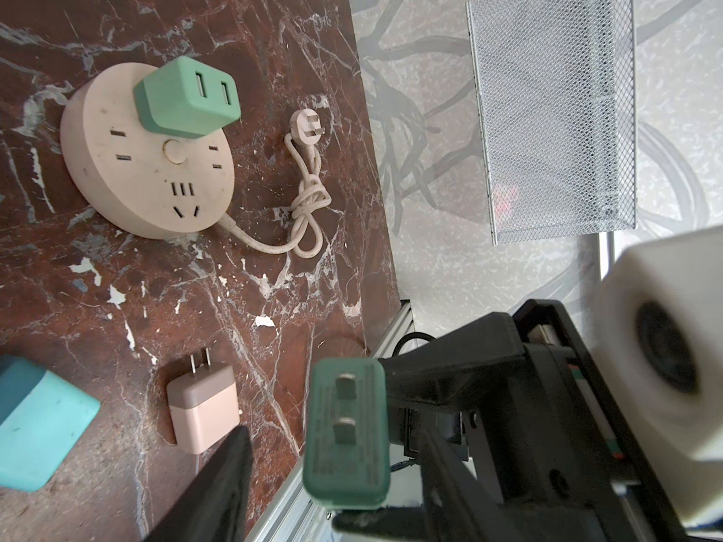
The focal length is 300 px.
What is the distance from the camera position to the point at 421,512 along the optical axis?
100mm

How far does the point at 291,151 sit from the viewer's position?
0.330 metres

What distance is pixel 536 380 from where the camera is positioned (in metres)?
0.121

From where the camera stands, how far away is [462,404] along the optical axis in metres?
0.157

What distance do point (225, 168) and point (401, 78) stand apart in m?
0.506

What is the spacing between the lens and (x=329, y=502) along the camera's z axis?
0.089 m

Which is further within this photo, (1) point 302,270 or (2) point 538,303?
(1) point 302,270

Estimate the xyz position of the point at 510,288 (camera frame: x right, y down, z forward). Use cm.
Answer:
(30.1, 3.4, 64.8)

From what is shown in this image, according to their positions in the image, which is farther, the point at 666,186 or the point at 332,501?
the point at 666,186

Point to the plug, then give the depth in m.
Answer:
(345,436), 0.094 m

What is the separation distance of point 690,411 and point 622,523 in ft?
0.146

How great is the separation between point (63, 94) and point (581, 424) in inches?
11.54

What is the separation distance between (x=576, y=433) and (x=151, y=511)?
24.6 centimetres

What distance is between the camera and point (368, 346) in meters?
0.513

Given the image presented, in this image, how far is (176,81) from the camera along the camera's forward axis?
0.155m

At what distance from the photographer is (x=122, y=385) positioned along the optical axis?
0.593ft

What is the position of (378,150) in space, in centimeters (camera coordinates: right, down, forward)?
(3.4, -24.4, 66.1)

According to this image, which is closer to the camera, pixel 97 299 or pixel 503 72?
pixel 97 299
